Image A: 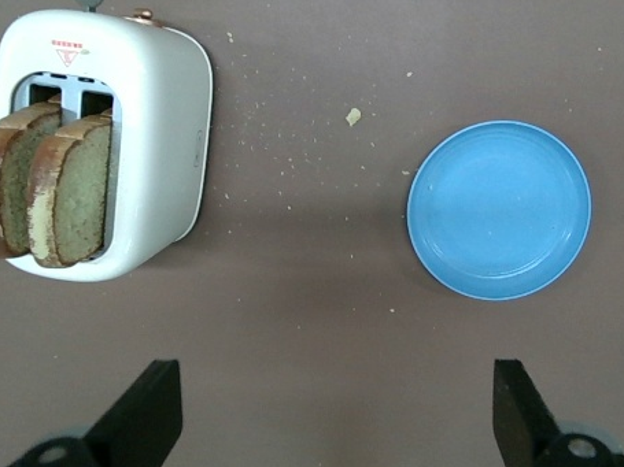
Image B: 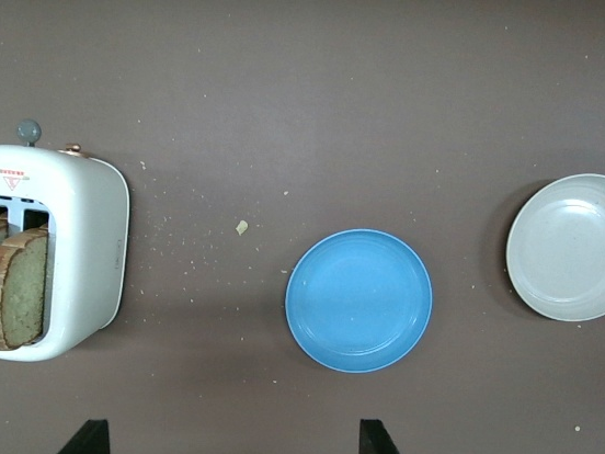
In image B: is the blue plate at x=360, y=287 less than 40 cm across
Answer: Yes.
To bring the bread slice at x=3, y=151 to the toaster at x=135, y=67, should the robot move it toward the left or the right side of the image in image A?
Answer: Right.
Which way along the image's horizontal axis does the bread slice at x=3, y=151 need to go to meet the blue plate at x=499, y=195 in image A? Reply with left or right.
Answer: Right.
